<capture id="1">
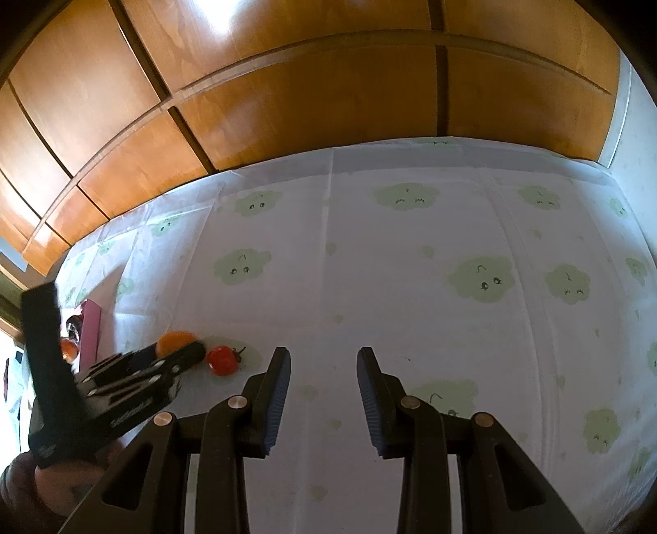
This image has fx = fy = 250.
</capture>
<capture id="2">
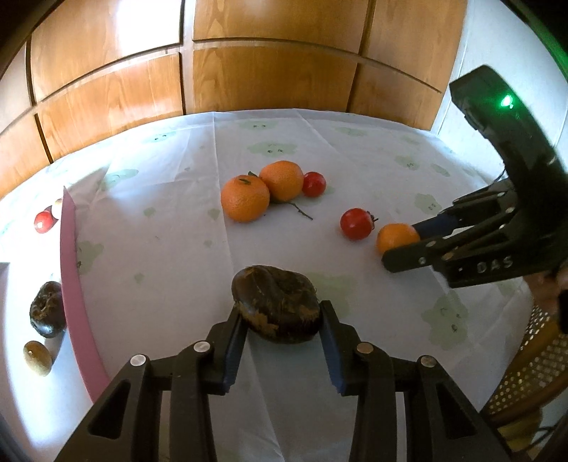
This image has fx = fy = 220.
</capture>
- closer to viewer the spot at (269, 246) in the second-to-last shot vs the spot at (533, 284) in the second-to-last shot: The spot at (533, 284) in the second-to-last shot
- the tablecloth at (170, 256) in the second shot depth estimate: 0.15 meters
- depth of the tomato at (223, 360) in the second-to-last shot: 0.18 meters
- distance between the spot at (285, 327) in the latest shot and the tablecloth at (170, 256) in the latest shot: 0.10 meters
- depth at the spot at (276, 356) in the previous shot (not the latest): 0.11 meters
